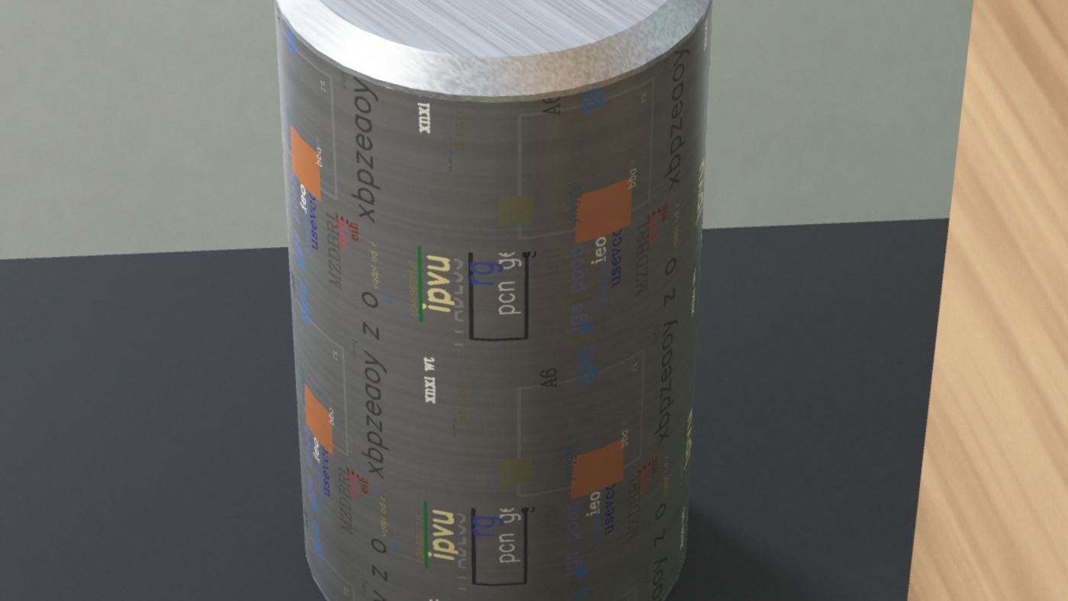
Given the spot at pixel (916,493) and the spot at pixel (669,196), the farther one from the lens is the spot at pixel (916,493).
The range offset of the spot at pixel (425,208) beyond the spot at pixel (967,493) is 64 mm.
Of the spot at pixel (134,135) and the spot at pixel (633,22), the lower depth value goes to the spot at pixel (633,22).
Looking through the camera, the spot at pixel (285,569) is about 528 mm away.
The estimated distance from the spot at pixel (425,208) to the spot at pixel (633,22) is 41 mm.
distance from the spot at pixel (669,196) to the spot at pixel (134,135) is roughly 418 mm
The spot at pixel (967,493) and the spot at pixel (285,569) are 176 mm apart.
